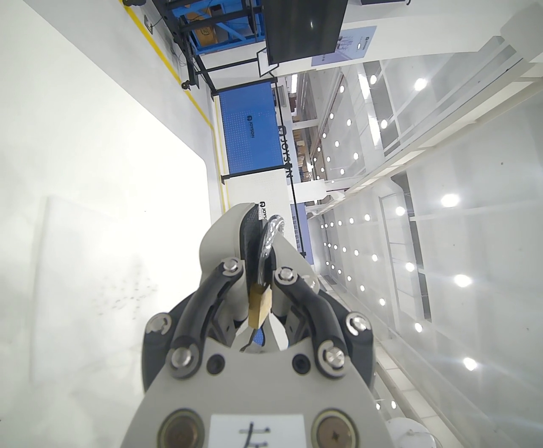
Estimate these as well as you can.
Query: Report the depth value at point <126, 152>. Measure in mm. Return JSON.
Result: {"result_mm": 348}
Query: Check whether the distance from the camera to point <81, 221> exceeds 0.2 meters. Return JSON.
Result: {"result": true}
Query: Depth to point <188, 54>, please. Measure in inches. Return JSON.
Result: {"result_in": 84.4}
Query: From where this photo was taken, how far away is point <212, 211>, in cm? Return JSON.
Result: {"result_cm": 275.3}
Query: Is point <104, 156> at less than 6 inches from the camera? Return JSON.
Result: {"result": false}
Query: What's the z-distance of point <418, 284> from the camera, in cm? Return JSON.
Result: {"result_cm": 438.2}
